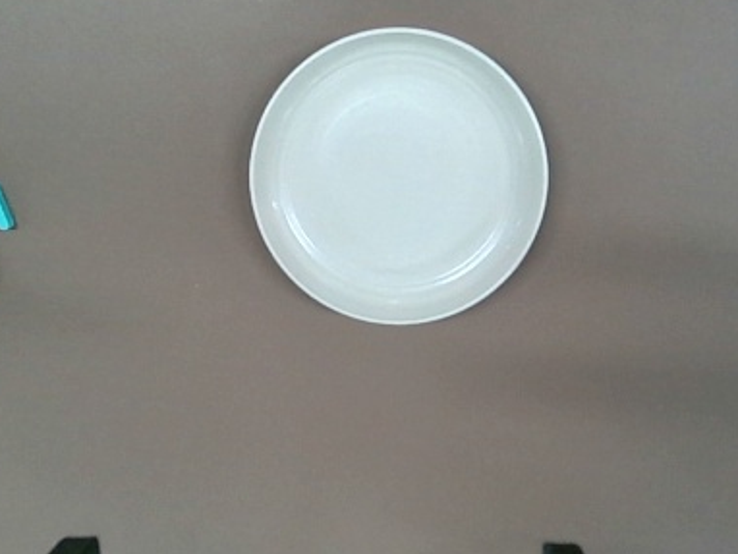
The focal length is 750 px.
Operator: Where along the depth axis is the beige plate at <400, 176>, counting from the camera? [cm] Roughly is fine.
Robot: Approx. 52 cm.
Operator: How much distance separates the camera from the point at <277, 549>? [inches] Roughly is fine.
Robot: Approx. 24 in.
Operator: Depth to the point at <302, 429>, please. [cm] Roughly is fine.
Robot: Approx. 59 cm.
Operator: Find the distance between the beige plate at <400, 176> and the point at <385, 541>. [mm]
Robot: Approx. 302 mm.
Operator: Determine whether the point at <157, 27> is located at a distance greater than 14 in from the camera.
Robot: Yes.
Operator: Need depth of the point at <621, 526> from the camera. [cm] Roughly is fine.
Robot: Approx. 59 cm.
